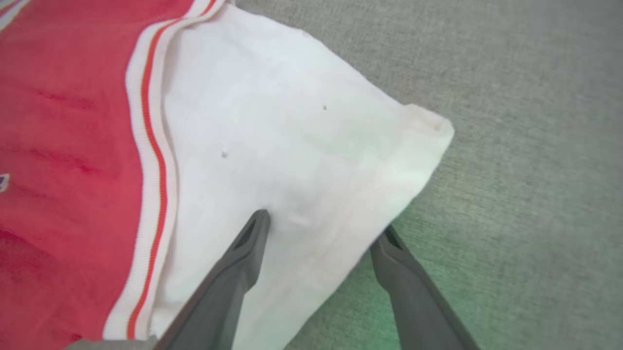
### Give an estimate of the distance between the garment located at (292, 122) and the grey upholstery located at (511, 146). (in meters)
around 0.095 meters

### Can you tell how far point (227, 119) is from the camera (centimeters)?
around 10.7 centimeters

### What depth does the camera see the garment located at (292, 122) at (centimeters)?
around 10.4 centimeters

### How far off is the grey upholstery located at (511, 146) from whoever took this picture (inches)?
around 4.0 inches

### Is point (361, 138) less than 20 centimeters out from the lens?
yes

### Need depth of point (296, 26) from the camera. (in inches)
around 4.7 inches

